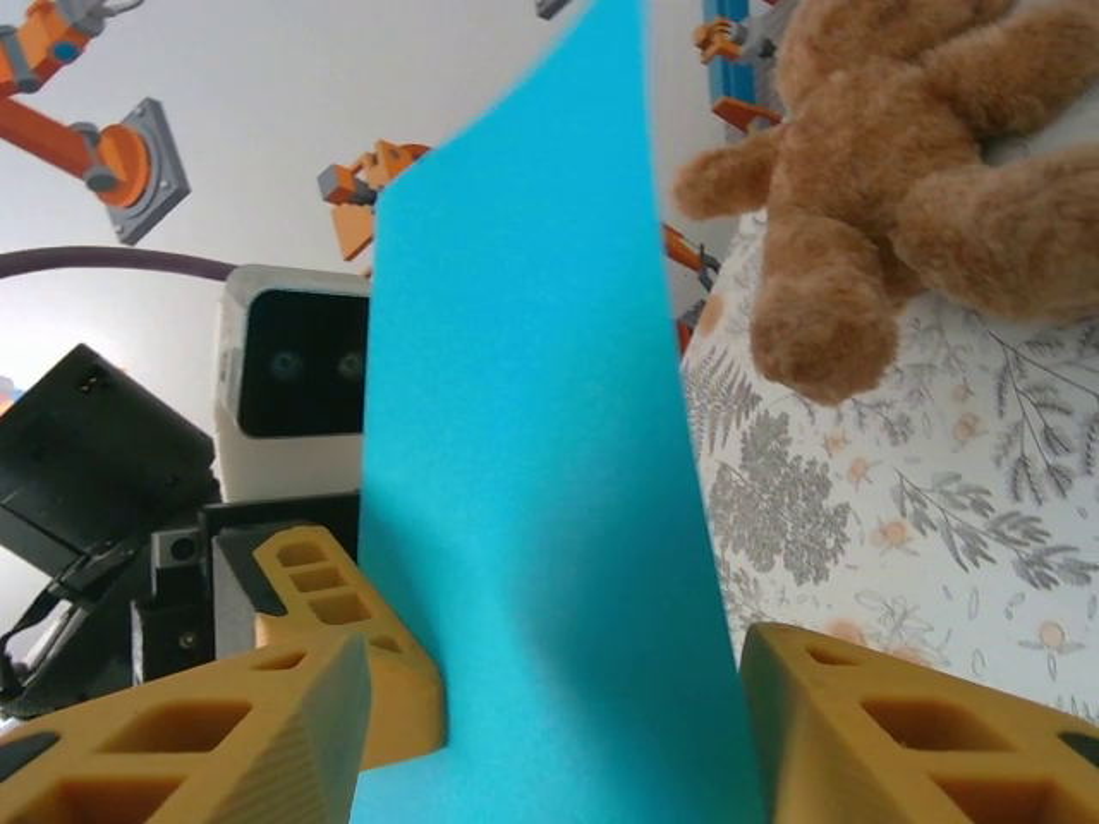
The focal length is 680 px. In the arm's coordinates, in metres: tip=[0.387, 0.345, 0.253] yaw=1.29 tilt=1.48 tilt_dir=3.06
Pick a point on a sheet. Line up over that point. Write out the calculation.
Sheet: at (533, 515)
Where the gripper would land: (622, 673)
Offset right in the picture ~ 0.000 m
Offset up in the picture ~ 0.025 m
Picture right, in the arm's axes = (cos(yaw), sin(yaw)) = (cos(1.29), sin(1.29)) = (0.277, 0.961)
Picture up, in the arm's axes = (-sin(yaw), cos(yaw)) = (-0.961, 0.277)
Move = offset right * picture right + offset up * picture up = 0.000 * (0.277, 0.961) + 0.025 * (-0.961, 0.277) = (-0.024, 0.007) m
Goal = tip + move = (0.387, 0.345) + (-0.024, 0.007) = (0.363, 0.352) m
Distance to move = sqrt((-0.024)**2 + 0.007**2) = 0.025 m
Lined up to begin with (within 0.02 m)? 0.025 >= 0.02, so no
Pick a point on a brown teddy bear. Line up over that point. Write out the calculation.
Brown teddy bear: at (893, 172)
Where the gripper would land: (622, 673)
Offset right in the picture ~ 0.039 m
Offset up in the picture ~ 0.275 m
Picture right, in the arm's axes = (cos(yaw), sin(yaw)) = (cos(1.29), sin(1.29)) = (0.277, 0.961)
Picture up, in the arm's axes = (-sin(yaw), cos(yaw)) = (-0.961, 0.277)
Move = offset right * picture right + offset up * picture up = 0.039 * (0.277, 0.961) + 0.275 * (-0.961, 0.277) = (-0.253, 0.114) m
Goal = tip + move = (0.387, 0.345) + (-0.253, 0.114) = (0.134, 0.459) m
Distance to move = sqrt((-0.253)**2 + 0.114**2) = 0.277 m
Lined up to begin with (within 0.02 m)? 0.277 >= 0.02, so no
